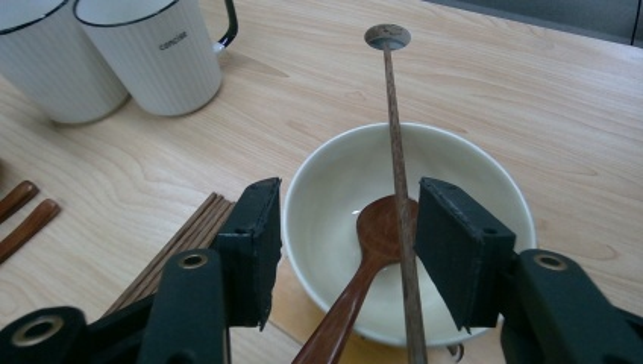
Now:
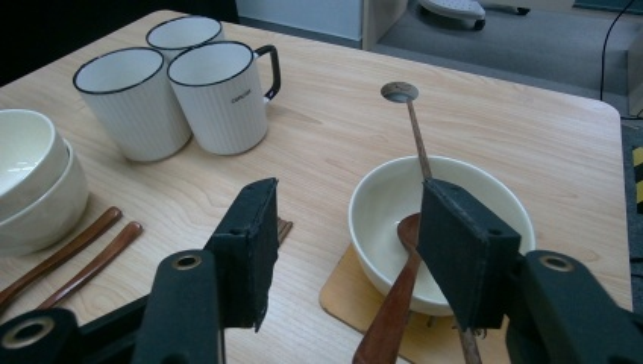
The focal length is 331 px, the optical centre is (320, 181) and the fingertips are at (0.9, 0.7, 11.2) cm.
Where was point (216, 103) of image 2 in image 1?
[139, 50]
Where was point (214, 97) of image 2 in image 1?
[134, 42]
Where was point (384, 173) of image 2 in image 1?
[343, 146]
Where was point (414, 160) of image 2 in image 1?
[385, 128]
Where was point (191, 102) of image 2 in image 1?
[109, 48]
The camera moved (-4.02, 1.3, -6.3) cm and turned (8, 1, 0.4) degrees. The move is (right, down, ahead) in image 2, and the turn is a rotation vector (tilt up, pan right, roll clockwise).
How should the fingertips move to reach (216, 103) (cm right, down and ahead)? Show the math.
In image 1: (139, 50)
Lens distortion: small
With the camera's turn undone = (139, 50) rotated by (-8, -1, -0.4) degrees = (139, 101)
Disparity in x = 139 - 216 = -77 px
Pixels from centre = 139 - 320 = -181 px
Depth = (focal length * move right - pixels from centre * move ahead) / disparity = (331 * (-4.02) - (-181) * (-6.3)) / (-77) = (-1330.62 - 1140.3) / (-77) = -2470.92 / (-77) = 32.1 cm
Right of the camera = (x - centre x) * depth / focal length = (216 - 320) * 32.1 / 331 = -10.1 cm
Down from the camera = (y - centre y) * depth / focal length = (103 - 181) * 32.1 / 331 = -7.6 cm
From the fingertips = (right, down, depth) - fingertips = (-10.1, -7.6, 32.1) - (0.9, 0.7, 11.2) = (-11.0, -8.3, 20.9) cm
Is that point where the fingertips would close? no
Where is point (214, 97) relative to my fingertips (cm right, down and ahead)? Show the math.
In image 1: (134, 42)
Lens distortion: small
With the camera's turn undone = (134, 42) rotated by (-8, -1, -0.4) degrees = (134, 94)
Disparity in x = 134 - 214 = -80 px
Pixels from centre = 134 - 320 = -186 px
Depth = (focal length * move right - pixels from centre * move ahead) / disparity = (331 * (-4.02) - (-186) * (-6.3)) / (-80) = (-1330.62 - 1171.8) / (-80) = -2502.42 / (-80) = 31.3 cm
Right of the camera = (x - centre x) * depth / focal length = (214 - 320) * 31.3 / 331 = -10.0 cm
Down from the camera = (y - centre y) * depth / focal length = (97 - 181) * 31.3 / 331 = -7.9 cm
From the fingertips = (right, down, depth) - fingertips = (-10.0, -7.9, 31.3) - (0.9, 0.7, 11.2) = (-10.9, -8.6, 20.1) cm
Is that point where the fingertips would close? no
